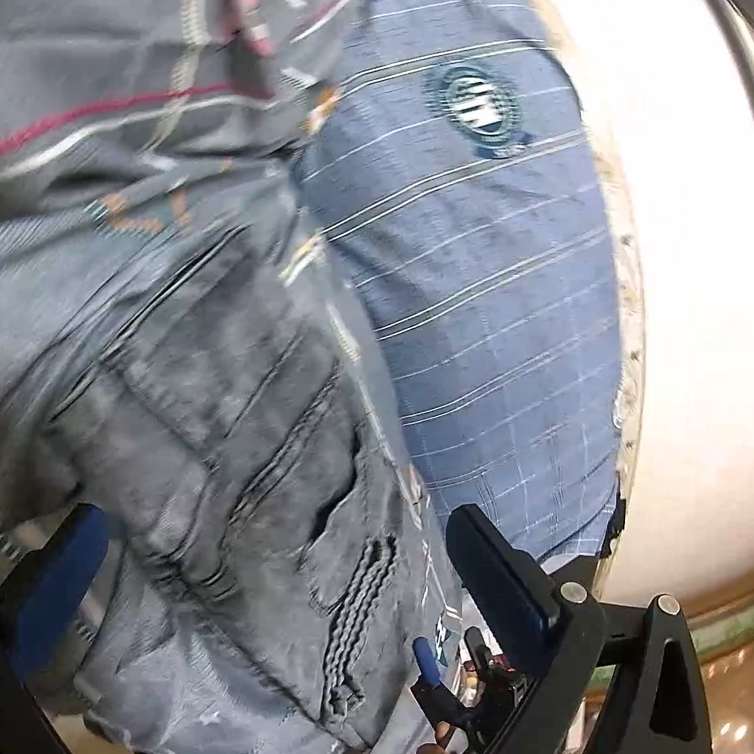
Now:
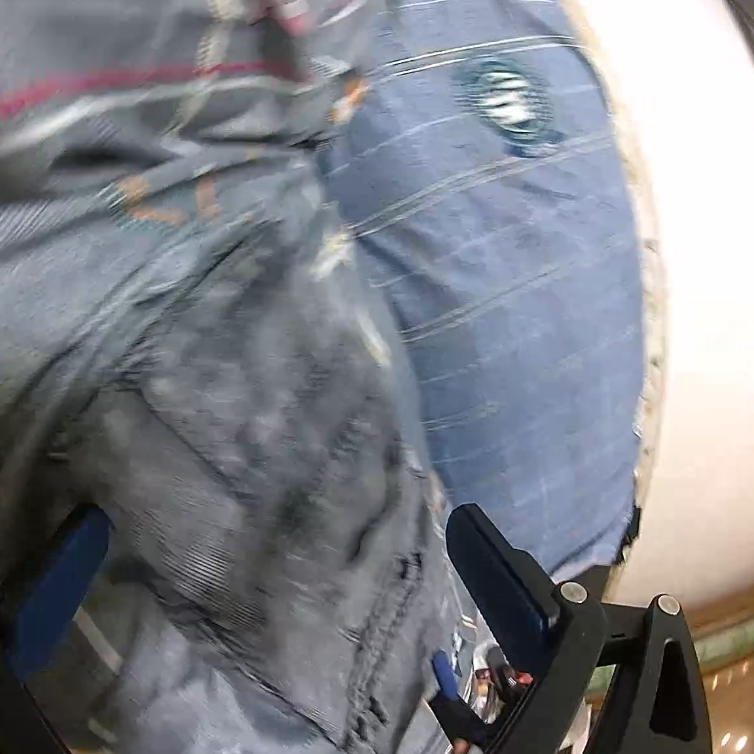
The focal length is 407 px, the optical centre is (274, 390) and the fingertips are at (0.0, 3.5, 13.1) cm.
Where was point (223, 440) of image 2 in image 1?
[191, 416]
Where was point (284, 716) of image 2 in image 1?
[261, 687]
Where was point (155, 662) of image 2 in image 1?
[134, 618]
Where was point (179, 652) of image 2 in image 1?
[156, 610]
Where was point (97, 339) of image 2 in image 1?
[85, 332]
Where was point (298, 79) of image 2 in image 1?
[267, 95]
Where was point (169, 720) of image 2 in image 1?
[149, 680]
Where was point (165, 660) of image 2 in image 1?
[143, 617]
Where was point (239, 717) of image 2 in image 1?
[214, 681]
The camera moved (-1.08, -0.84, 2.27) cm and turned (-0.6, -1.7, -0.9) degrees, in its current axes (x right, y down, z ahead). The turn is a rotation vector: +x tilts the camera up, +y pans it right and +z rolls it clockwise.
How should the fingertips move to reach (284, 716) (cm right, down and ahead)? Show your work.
Same point in image 1: (261, 687)
Lens distortion: too large to triangulate
Depth ≈ 16.2 cm
Right of the camera ≈ 0.5 cm
Down from the camera ≈ 17.1 cm
From the fingertips = (right, down, depth) - fingertips = (0.5, 17.1, 16.2) - (0.0, 3.5, 13.1) = (0.5, 13.6, 3.1) cm
Between the fingers? no
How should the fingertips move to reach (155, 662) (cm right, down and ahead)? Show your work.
Same point in image 1: (134, 618)
Lens distortion: too large to triangulate
Depth ≈ 11.9 cm
Right of the camera ≈ -4.3 cm
Down from the camera ≈ 9.9 cm
From the fingertips = (right, down, depth) - fingertips = (-4.3, 9.9, 11.9) - (0.0, 3.5, 13.1) = (-4.3, 6.4, -1.2) cm
Between the fingers? no
